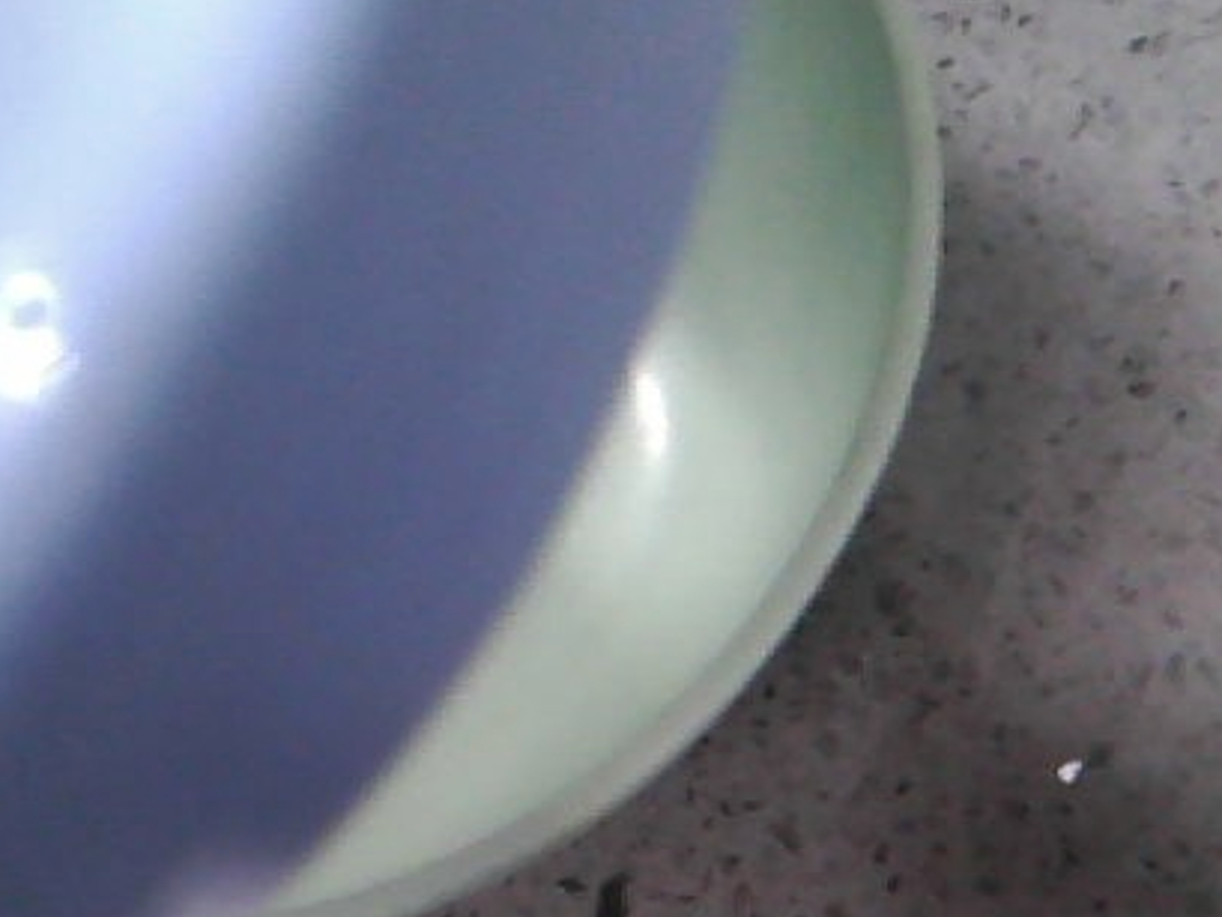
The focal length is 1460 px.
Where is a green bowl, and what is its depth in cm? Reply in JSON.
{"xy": [733, 467], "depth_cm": 15.8}
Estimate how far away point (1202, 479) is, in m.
0.16
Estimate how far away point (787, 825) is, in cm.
16.0
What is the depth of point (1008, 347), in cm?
17.0
